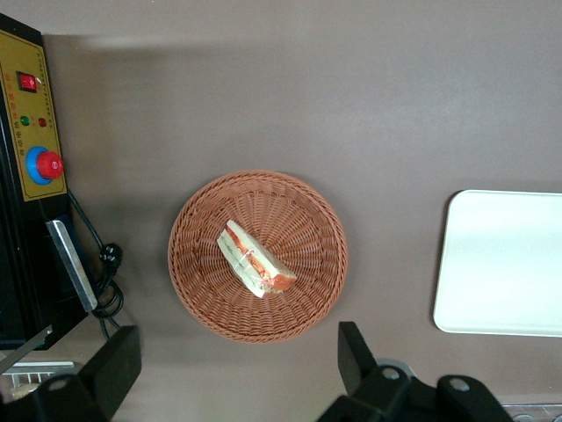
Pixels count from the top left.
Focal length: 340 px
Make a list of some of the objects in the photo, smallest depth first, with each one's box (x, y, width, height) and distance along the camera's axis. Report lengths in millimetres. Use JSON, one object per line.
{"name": "black control box", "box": [0, 14, 87, 336], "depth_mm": 501}
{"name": "wrapped sandwich", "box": [217, 220, 79, 78], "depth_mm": 502}
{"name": "brown wicker basket", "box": [168, 171, 180, 172], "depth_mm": 587}
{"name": "white tray", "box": [434, 190, 128, 147], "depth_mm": 610}

